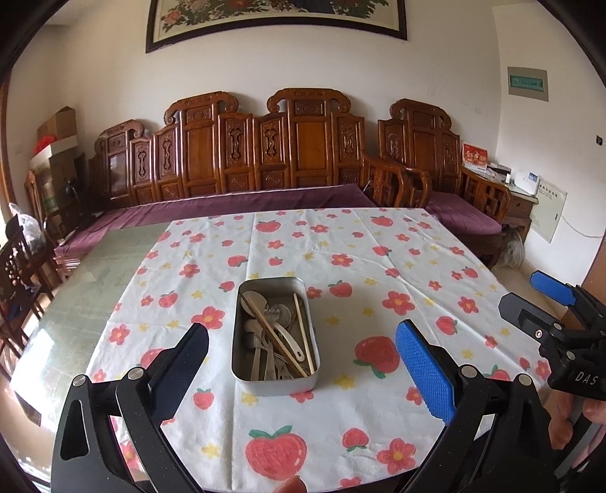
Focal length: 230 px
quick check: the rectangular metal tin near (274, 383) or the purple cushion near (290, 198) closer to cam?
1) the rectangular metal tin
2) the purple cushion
1
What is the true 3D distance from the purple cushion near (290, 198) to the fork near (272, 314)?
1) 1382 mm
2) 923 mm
2
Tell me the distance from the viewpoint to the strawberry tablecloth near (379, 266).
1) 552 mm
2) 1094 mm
1
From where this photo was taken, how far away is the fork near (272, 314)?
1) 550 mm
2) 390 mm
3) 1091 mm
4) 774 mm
2
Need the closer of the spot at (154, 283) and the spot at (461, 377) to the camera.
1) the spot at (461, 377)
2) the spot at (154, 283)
1
